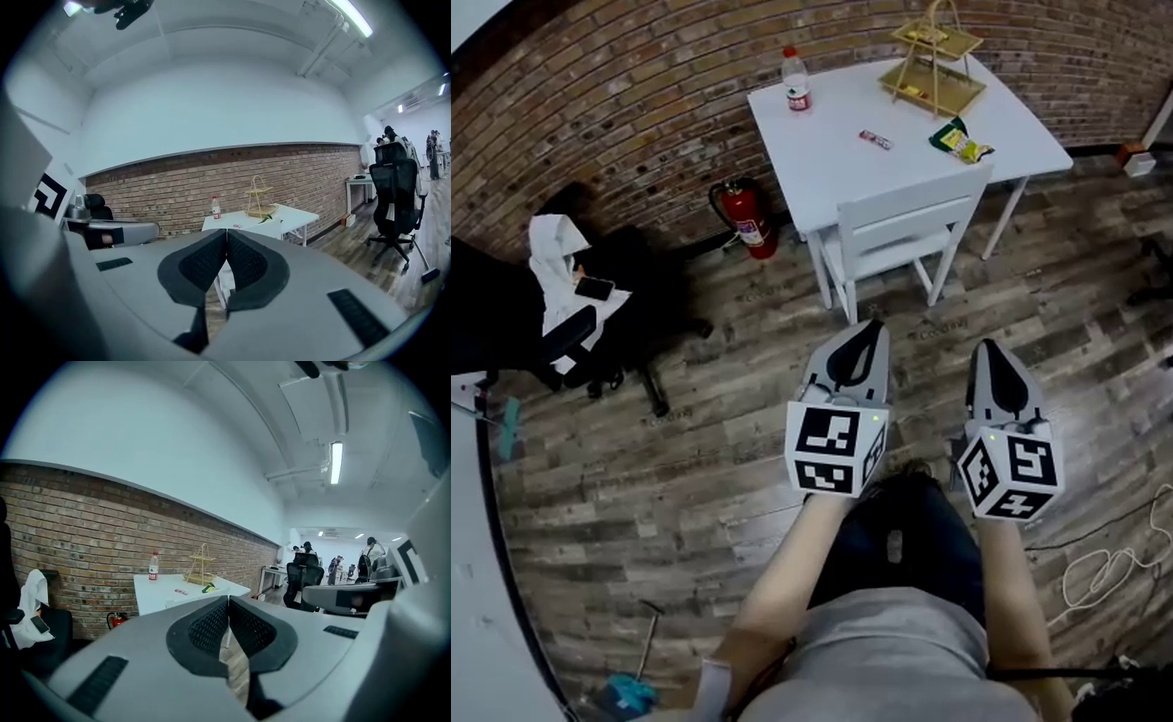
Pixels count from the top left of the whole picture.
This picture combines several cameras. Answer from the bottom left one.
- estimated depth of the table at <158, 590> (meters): 0.56
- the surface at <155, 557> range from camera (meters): 0.64
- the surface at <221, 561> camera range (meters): 1.39
